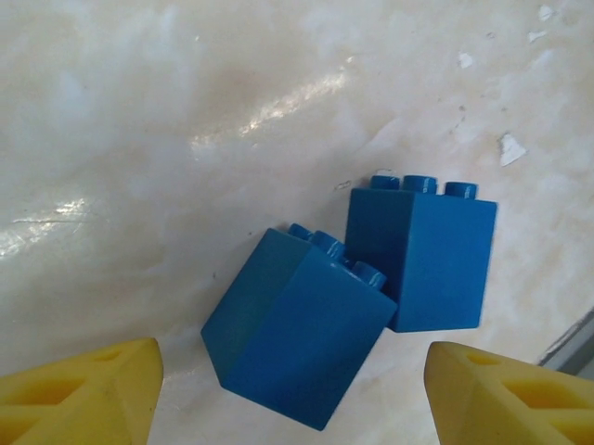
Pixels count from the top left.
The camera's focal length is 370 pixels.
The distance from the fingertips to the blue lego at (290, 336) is 1.1 centimetres.
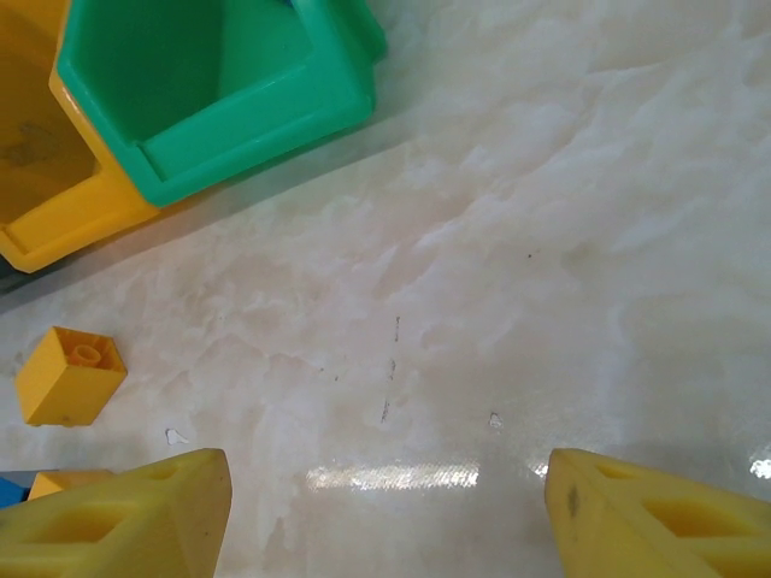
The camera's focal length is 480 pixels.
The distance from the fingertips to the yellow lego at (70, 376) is 20.7 centimetres.
